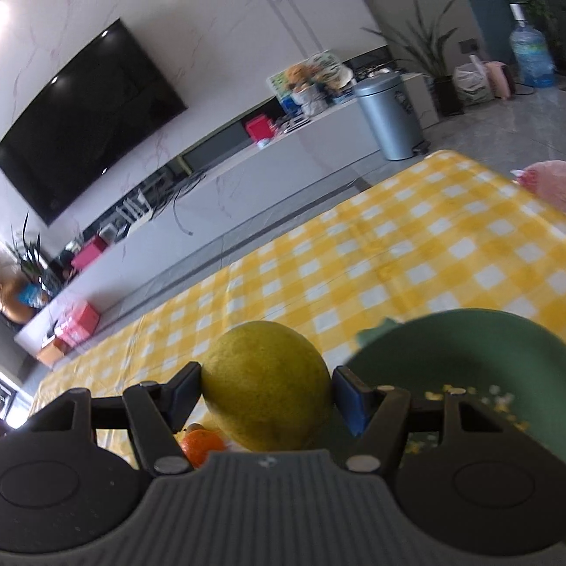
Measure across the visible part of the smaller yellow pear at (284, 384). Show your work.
Physical size: about 5.0 cm
Edges: (202, 388), (330, 383)
Size in the image = sqrt((330 - 202)^2 + (388 - 383)^2) = 128 px
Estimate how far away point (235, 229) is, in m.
1.743
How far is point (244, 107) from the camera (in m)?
1.609
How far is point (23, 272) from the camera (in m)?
2.005
